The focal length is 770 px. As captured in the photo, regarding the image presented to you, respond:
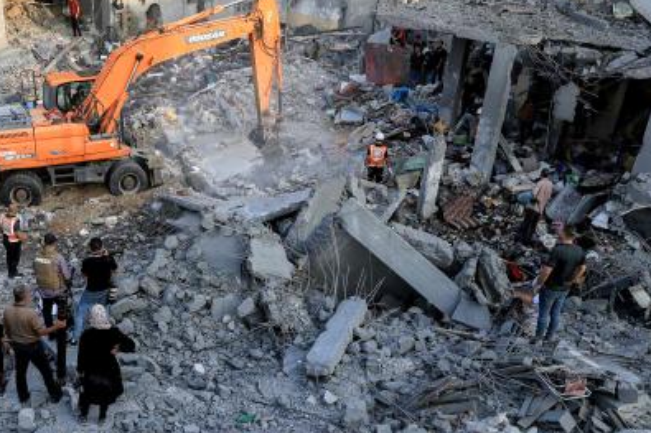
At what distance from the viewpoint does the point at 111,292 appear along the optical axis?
8709 millimetres

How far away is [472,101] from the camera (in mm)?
17171

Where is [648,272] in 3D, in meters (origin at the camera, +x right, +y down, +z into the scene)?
(3.84, 0.70, 9.97)

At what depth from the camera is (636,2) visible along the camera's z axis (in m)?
16.0

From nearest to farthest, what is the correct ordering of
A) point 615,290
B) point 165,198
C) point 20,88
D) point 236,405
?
point 236,405
point 615,290
point 165,198
point 20,88

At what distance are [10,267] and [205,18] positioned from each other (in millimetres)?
5599

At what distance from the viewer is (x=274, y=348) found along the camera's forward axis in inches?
317

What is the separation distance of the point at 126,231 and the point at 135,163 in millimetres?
1536

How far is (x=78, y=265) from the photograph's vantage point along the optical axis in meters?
10.6

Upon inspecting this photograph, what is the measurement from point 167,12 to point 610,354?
21.4m

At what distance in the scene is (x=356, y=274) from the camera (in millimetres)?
9622

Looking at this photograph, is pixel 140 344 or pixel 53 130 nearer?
pixel 140 344

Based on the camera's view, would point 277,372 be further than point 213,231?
No

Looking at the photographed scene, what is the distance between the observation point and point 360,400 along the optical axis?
274 inches

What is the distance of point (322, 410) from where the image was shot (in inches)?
268

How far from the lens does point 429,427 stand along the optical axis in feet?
20.5

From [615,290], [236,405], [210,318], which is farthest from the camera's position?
[615,290]

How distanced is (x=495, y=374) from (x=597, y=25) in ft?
35.2

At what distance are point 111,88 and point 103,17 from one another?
12041mm

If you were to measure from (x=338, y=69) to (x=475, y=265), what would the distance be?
466 inches

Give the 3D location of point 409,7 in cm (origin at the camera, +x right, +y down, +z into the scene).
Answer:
(175, -461, 1763)

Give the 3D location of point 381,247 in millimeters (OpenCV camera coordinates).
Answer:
(622, 384, 9355)

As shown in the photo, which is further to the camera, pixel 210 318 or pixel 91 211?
pixel 91 211
